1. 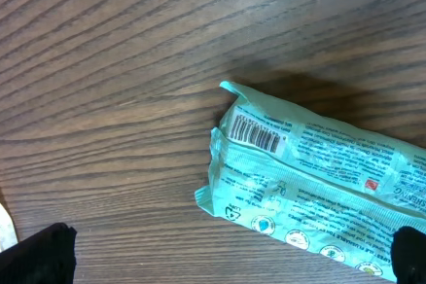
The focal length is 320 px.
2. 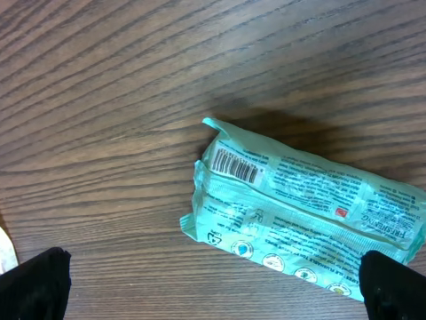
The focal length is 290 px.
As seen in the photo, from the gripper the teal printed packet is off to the right.
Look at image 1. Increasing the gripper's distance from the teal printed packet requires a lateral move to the left.
